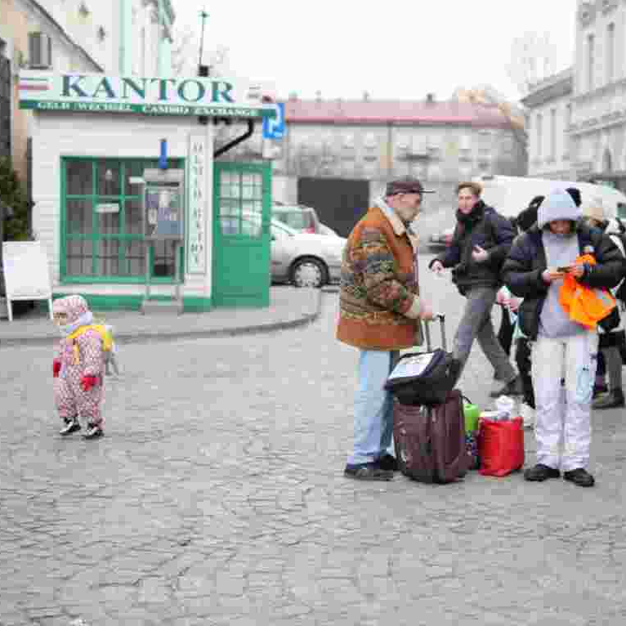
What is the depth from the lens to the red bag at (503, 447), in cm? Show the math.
Edges: (501, 418), (501, 477)
Physical span parallel to the image plane ≈ 36.9 cm
Span in the image = 477 - 418 = 59 px
Focal length ≈ 1230 px
Depth = focal length · physical span / span in the image = 1230 · 36.9 / 59 = 769.3 cm
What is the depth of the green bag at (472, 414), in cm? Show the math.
Edges: (468, 399), (469, 434)
Physical span parallel to the image plane ≈ 22.9 cm
Span in the image = √((469 - 468)² + (434 - 399)²) = 35 px
Depth = focal length · physical span / span in the image = 1230 · 22.9 / 35 = 804.8 cm
